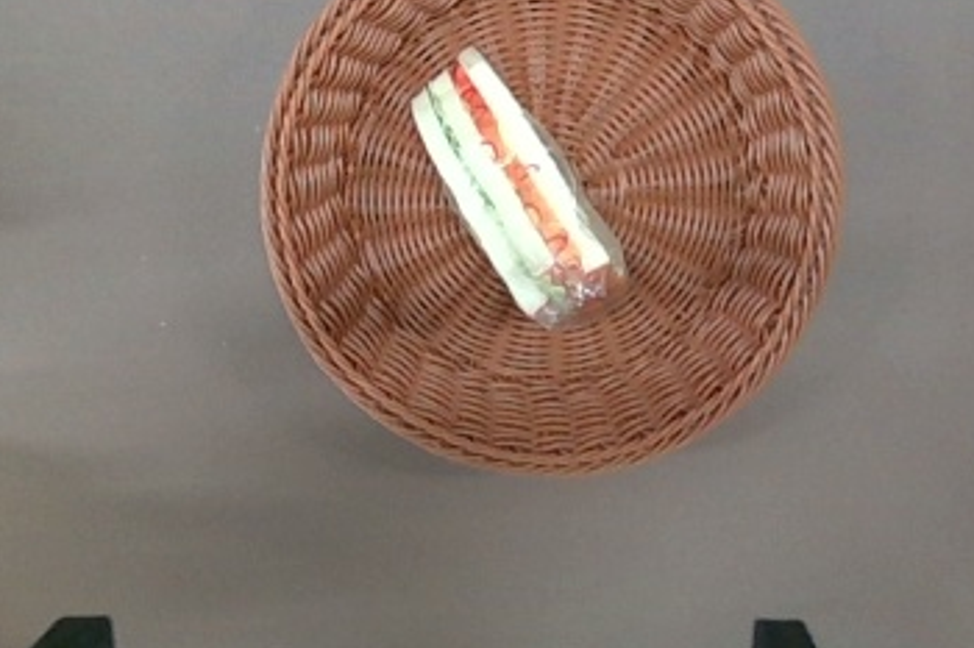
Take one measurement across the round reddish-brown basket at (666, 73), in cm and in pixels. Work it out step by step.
Physical span ≈ 28.9 cm
Opposite edges: (265, 184), (841, 184)
Span in pixels = 841 - 265 = 576 px
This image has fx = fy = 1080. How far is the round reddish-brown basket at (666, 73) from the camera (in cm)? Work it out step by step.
Depth = focal length * physical span / span in pixels = 1080 * 28.9 / 576 = 54.2 cm
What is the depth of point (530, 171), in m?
0.504
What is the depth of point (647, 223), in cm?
59.1
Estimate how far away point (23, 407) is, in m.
0.624
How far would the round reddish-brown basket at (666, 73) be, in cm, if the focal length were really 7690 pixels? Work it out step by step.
Depth = focal length * physical span / span in pixels = 7690 * 28.9 / 576 = 385.8 cm
